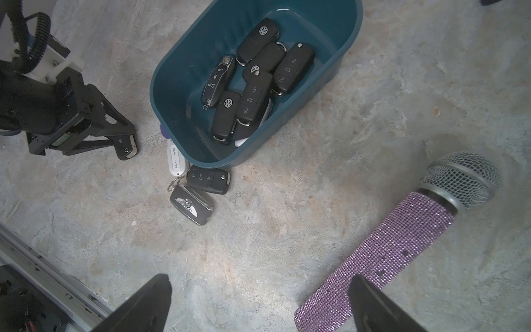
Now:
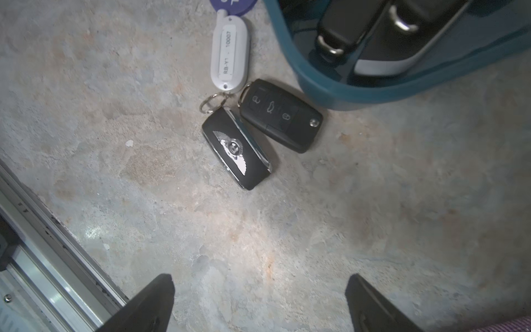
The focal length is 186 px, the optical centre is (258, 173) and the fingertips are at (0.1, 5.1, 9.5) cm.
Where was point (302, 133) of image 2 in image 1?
[219, 184]
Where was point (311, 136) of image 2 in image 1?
[224, 184]
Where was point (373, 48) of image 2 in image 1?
[239, 133]
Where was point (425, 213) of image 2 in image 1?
[298, 203]
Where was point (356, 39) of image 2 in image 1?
[230, 133]
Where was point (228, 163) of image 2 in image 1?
[187, 214]
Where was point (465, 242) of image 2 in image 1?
[324, 211]
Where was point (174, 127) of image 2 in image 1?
[157, 204]
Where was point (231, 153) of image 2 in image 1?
[187, 208]
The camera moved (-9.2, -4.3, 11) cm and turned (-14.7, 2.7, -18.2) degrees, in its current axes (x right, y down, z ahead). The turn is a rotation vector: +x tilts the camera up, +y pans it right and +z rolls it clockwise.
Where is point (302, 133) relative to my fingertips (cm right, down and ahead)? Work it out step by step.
In image 1: (219, 184)
Lens distortion: small
Without the rotation = (219, 184) rotated by (14.7, -2.7, 18.2) degrees = (215, 122)
Disparity in x = 215 - 302 = -87 px
Pixels from centre = 215 - 258 = -43 px
Depth = (focal length * move right - pixels from centre * move ahead) / disparity = (186 * (-9.2) - (-43) * 11) / (-87) = (-1711.2 - (-473)) / (-87) = -1238.2 / (-87) = 14.2 cm
Right of the camera ~ 3.4 cm
Down from the camera ~ -2.9 cm
From the fingertips = (right, down, depth) - fingertips = (3.4, -2.9, 14.2) - (0.1, 5.1, 9.5) = (3.3, -8.0, 4.7) cm
Between the fingers? no
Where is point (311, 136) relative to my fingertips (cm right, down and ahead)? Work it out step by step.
In image 1: (224, 184)
Lens distortion: small
Without the rotation = (224, 184) rotated by (14.7, -2.7, 18.2) degrees = (220, 123)
Disparity in x = 220 - 311 = -91 px
Pixels from centre = 220 - 258 = -38 px
Depth = (focal length * move right - pixels from centre * move ahead) / disparity = (186 * (-9.2) - (-38) * 11) / (-91) = (-1711.2 - (-418)) / (-91) = -1293.2 / (-91) = 14.2 cm
Right of the camera ~ 4.0 cm
Down from the camera ~ -2.6 cm
From the fingertips = (right, down, depth) - fingertips = (4.0, -2.6, 14.2) - (0.1, 5.1, 9.5) = (3.9, -7.7, 4.7) cm
Between the fingers? no
